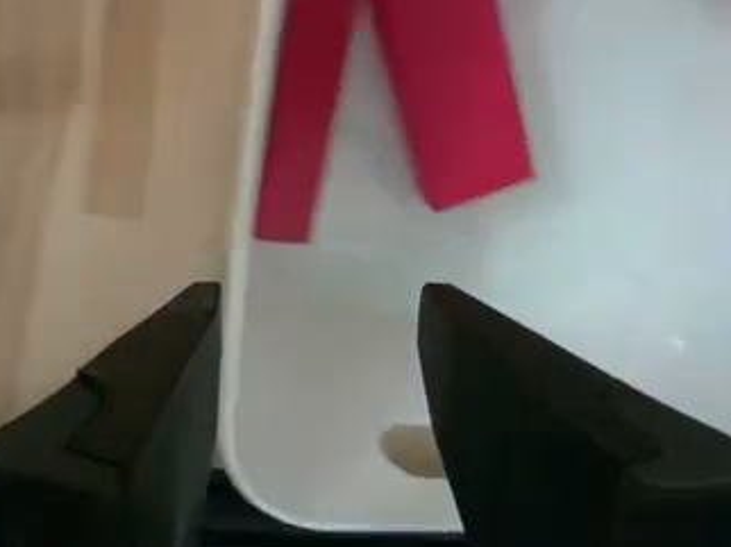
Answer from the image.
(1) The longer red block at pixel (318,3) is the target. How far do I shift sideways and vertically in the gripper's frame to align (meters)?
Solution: 0.003 meters to the right; 0.037 meters up.
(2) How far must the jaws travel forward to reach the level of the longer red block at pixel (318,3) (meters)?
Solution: 0.095 meters.
